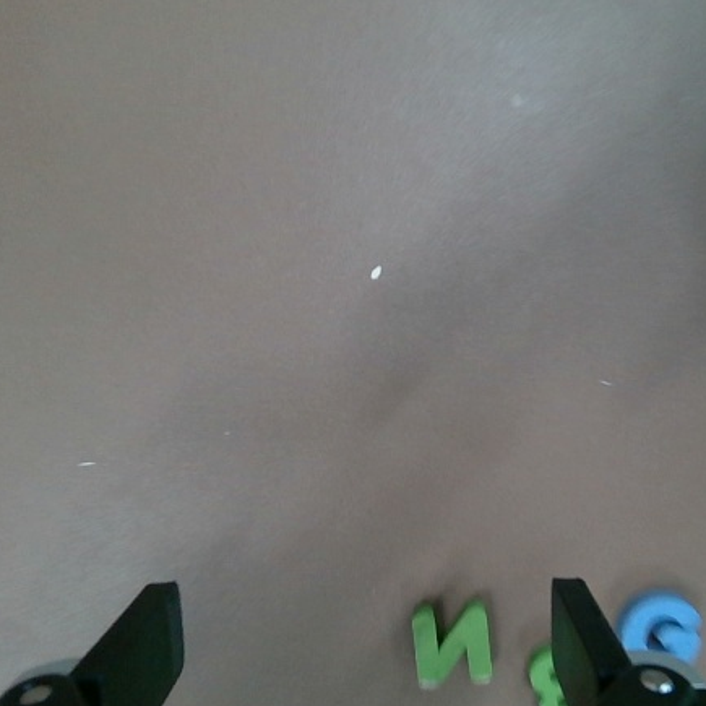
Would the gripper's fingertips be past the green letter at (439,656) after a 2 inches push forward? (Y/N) N
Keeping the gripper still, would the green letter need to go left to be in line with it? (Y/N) Y
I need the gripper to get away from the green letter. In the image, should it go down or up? Up
